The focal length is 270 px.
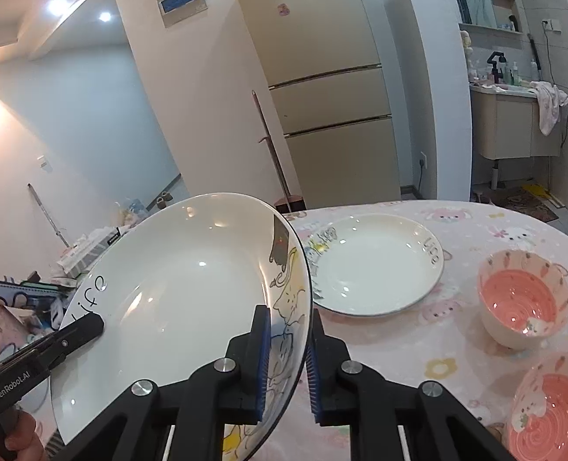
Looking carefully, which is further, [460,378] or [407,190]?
[407,190]

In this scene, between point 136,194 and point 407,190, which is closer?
point 407,190

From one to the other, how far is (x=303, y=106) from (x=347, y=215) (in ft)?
2.782

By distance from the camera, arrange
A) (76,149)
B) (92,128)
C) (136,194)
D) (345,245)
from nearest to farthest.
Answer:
(345,245) → (76,149) → (92,128) → (136,194)

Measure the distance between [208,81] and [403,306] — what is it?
1.761 m

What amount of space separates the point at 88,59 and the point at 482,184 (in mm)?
4246

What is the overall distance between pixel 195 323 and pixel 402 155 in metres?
1.852

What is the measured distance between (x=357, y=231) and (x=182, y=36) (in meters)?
1.774

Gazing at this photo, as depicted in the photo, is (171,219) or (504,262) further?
(504,262)

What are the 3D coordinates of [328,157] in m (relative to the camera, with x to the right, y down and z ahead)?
(0.215, -0.351, 1.248)

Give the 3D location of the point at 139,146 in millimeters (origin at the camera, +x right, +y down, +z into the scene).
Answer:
(-1863, -1119, 2997)

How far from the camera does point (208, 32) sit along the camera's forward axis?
1323 mm

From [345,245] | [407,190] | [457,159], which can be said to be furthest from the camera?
[407,190]

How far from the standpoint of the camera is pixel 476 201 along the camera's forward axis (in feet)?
4.951

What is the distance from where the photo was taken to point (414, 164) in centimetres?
164.0

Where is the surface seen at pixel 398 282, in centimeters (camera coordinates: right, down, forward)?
(14.4, 6.3, 30.8)

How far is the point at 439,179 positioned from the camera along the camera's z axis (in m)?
1.295

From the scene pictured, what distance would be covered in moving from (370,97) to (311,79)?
272 mm

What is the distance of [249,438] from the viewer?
0.073 m

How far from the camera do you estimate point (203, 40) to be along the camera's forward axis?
1358mm

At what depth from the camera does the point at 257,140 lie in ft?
5.551

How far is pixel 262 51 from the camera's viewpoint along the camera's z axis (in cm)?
99.7

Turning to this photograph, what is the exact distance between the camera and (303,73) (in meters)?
1.037
